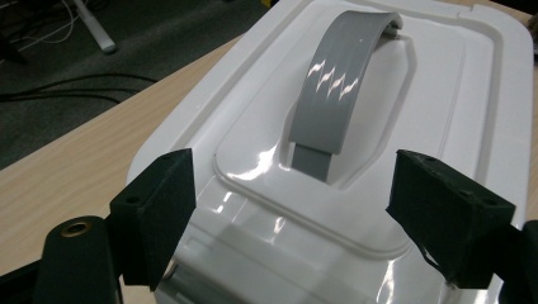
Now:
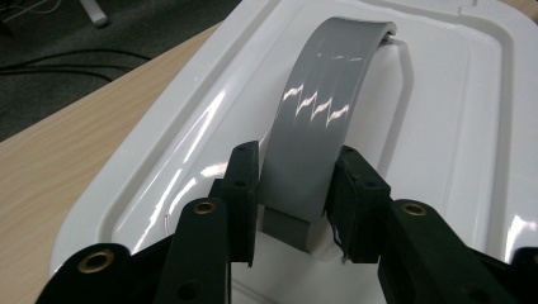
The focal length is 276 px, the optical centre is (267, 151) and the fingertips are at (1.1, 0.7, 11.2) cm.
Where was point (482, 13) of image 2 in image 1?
[478, 16]
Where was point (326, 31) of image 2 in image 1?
[342, 20]
